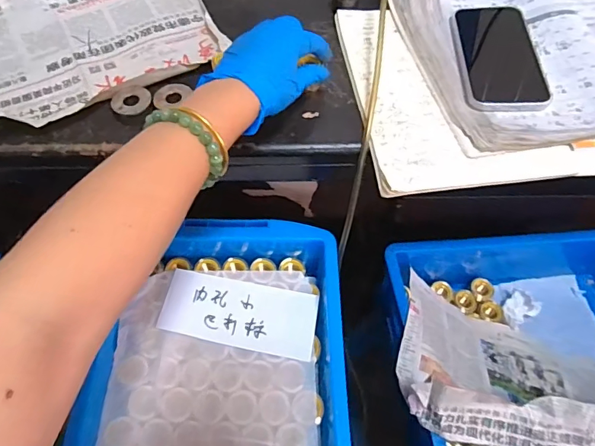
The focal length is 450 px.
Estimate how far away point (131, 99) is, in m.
0.456
